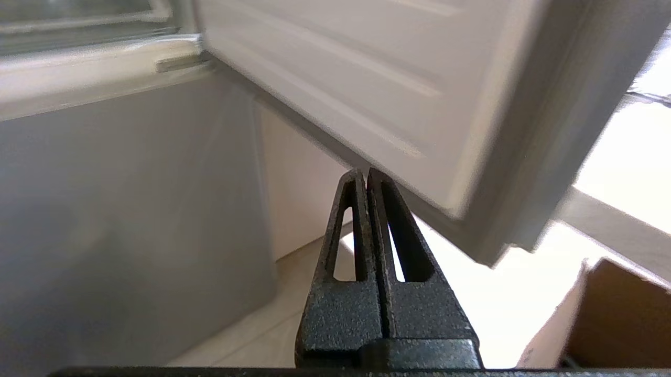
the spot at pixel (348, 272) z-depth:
119 cm
